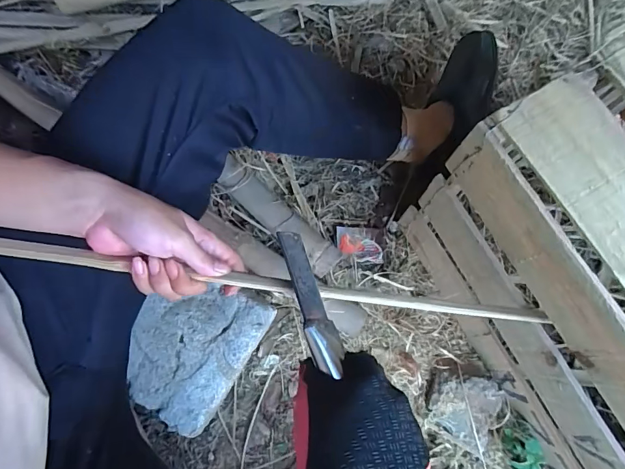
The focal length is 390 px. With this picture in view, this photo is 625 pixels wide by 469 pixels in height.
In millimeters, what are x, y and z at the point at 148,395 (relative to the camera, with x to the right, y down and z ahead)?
(-216, 213, 513)

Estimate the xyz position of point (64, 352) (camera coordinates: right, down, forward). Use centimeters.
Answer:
(-24.2, 11.5, 37.9)

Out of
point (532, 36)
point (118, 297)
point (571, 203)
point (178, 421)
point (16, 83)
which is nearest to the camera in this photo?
point (571, 203)

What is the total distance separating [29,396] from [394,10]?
0.854 m

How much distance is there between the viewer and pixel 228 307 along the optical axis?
52.5 centimetres

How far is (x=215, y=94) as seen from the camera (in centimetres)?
39.3

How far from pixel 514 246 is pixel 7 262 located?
1.618ft

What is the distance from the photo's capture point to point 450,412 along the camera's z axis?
588 millimetres

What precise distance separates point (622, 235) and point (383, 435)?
0.847 feet

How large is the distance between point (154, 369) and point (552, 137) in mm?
530

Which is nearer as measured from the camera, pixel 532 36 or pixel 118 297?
pixel 118 297

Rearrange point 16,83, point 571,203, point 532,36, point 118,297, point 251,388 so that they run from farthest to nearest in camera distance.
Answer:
point 532,36
point 16,83
point 251,388
point 118,297
point 571,203

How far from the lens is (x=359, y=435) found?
0.272 meters

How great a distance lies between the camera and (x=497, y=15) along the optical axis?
78.9cm

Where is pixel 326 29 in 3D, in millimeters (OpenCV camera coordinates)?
(29, -422, 800)

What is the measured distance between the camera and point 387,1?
78.5 centimetres

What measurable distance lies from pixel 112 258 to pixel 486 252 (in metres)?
0.394

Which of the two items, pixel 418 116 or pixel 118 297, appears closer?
pixel 118 297

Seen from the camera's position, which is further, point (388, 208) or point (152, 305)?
point (388, 208)

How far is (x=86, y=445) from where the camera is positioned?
0.368 m

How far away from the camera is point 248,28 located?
1.380 feet

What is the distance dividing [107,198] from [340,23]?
647mm

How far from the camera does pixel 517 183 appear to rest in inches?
13.76
